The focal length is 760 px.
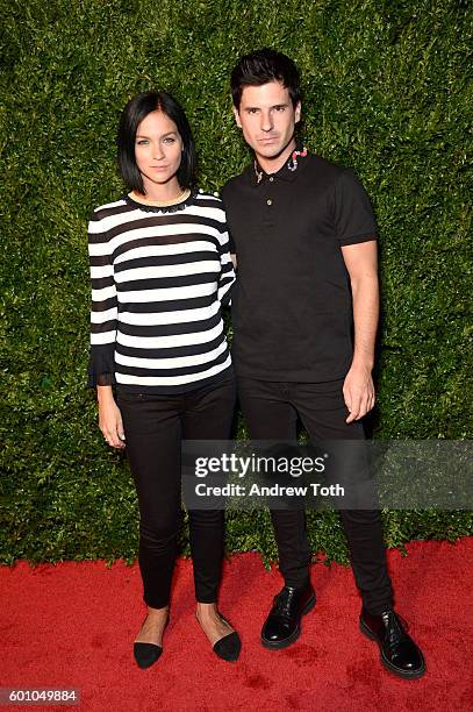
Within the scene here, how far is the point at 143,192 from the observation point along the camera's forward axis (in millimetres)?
2873

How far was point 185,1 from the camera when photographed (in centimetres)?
336

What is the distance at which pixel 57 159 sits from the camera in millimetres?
3463

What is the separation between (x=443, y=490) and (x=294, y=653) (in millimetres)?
1228

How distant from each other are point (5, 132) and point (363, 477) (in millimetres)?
2191

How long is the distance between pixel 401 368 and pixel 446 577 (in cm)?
104

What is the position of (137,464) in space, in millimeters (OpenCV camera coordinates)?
(-380, 418, 2934)

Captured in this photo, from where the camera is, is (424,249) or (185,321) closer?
(185,321)

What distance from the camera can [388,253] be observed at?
3.55m

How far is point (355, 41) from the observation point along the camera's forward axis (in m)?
3.35

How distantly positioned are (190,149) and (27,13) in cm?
114

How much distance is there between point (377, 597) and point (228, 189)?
5.80 feet

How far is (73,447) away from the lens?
3771 millimetres

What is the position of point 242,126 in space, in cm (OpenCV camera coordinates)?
(2, -89, 295)

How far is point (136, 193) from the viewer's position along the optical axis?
2893 millimetres

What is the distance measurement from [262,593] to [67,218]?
1.99m

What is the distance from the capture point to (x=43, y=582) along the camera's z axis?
3.80 metres

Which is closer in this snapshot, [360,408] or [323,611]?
[360,408]

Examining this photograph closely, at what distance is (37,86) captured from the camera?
11.2 ft

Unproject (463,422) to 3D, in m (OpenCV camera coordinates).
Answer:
(1.15, 0.34, 3.86)

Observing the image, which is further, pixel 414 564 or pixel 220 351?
pixel 414 564
